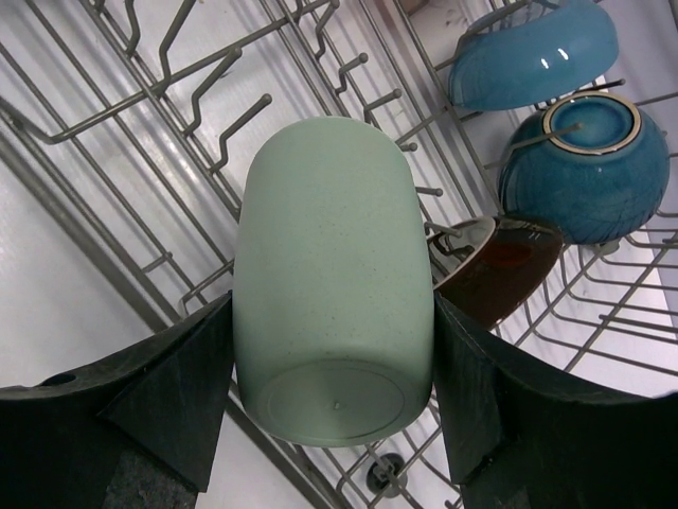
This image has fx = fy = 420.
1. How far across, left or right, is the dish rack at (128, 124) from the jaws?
5.4 in left.
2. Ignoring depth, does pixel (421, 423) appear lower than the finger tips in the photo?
Yes.
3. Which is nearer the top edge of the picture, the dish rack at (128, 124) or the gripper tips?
The dish rack at (128, 124).
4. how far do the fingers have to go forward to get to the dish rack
6.0 in.
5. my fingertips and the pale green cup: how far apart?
1.6 in.
